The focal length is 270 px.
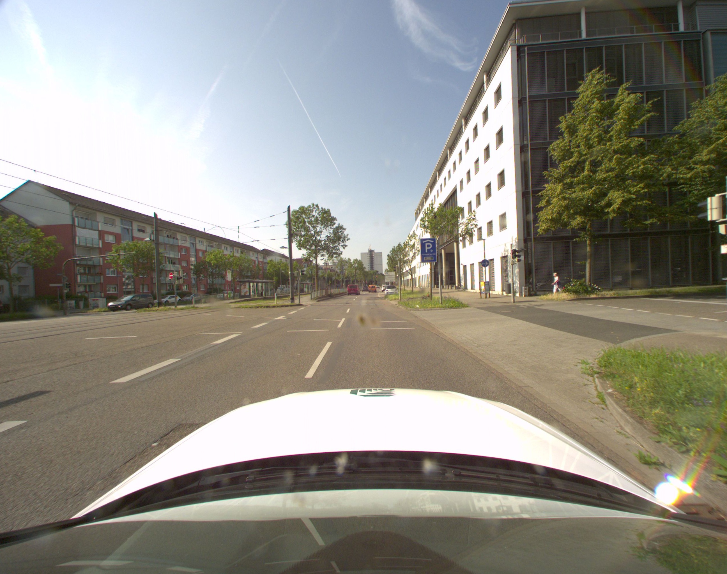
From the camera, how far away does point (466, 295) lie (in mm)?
24776

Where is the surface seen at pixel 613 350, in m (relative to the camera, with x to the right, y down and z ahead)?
(4.35, 1.14, 4.84)

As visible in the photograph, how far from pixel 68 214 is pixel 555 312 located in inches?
2233

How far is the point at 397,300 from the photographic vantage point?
2253cm

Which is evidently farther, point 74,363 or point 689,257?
point 689,257

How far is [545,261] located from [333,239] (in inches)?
815

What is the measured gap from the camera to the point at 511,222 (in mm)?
20973

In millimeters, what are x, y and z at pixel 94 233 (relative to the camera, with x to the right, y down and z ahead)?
(-40927, -7646, 40616)

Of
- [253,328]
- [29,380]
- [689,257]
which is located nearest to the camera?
[29,380]

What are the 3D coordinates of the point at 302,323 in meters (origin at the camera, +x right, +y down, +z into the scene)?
(-2.82, 1.59, 11.66)

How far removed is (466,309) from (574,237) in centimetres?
1191

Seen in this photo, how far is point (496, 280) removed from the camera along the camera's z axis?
79.5ft

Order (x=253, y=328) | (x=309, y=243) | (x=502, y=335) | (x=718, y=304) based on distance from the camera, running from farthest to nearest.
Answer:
(x=309, y=243) > (x=718, y=304) > (x=253, y=328) > (x=502, y=335)

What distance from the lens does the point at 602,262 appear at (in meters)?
23.6

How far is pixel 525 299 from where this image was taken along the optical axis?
17223mm

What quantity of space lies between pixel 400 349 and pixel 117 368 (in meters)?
5.81

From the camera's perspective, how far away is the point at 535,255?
20.0 meters

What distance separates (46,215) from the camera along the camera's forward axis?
123 feet

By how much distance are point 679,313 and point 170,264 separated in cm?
7039

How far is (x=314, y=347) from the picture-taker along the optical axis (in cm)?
697

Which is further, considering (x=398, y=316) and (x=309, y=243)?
(x=309, y=243)

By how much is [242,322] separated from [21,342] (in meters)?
6.27
